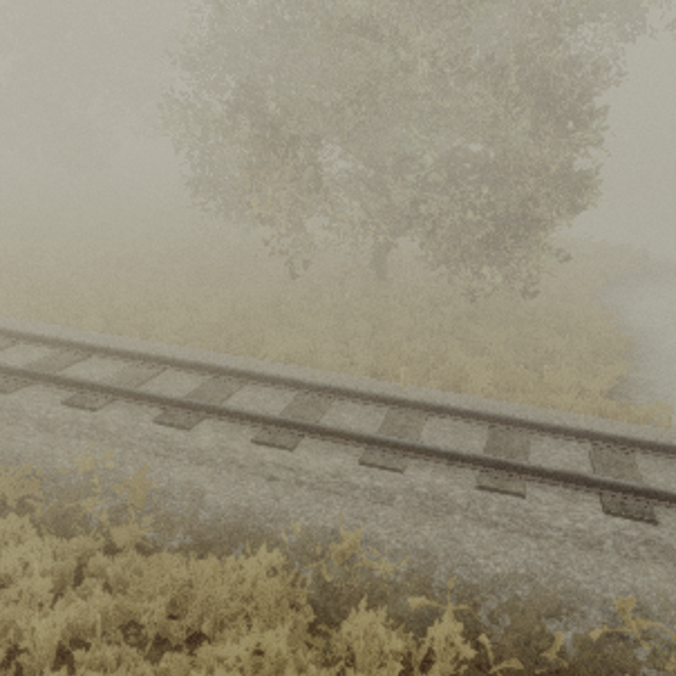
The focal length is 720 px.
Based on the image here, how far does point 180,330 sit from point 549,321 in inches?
364

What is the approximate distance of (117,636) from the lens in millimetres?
6159

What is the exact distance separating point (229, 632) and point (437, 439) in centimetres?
452

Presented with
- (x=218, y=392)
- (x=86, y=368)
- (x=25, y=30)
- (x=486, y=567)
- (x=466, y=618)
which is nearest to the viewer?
(x=466, y=618)

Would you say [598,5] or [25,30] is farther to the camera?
[25,30]

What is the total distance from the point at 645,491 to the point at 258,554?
15.0ft

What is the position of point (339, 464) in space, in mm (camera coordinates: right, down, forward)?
(-13, 1564, 8579)

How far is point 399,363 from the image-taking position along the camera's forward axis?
13.2 meters

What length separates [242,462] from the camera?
8555 millimetres

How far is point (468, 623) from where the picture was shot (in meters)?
6.62

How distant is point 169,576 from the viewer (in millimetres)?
6458

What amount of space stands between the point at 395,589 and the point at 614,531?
256 cm

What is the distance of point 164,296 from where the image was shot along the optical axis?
16667 mm

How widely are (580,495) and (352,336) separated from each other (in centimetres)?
789

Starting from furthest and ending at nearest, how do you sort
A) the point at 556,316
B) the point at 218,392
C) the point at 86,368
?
the point at 556,316, the point at 86,368, the point at 218,392

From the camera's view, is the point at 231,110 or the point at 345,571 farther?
the point at 231,110

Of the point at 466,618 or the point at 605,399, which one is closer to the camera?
the point at 466,618

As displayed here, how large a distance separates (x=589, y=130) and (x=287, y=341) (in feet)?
27.6

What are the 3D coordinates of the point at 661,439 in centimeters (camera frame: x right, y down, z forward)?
(460, 152, 1052)

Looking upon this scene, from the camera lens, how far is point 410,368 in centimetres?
1275

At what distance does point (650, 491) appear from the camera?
825cm

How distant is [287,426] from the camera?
927 centimetres

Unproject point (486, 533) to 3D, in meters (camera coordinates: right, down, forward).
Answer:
(1.57, 2.13, 7.64)
